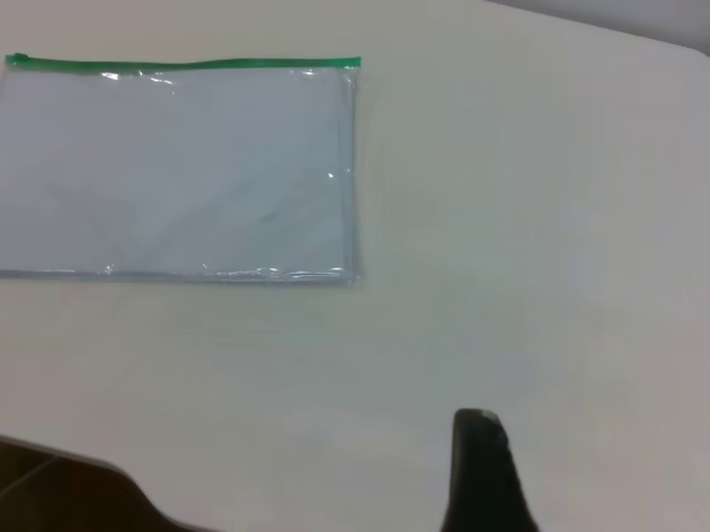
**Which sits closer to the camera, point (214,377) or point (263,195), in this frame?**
Point (214,377)

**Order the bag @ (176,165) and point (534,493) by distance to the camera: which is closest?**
Point (534,493)

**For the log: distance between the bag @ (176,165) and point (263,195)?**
7.7 cm

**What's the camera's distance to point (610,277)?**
55.2 cm

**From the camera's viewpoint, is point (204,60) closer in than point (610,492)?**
No

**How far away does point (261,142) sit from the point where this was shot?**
58.4 cm

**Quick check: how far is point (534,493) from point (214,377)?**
23.2 cm

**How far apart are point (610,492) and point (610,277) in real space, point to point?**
17.4 cm

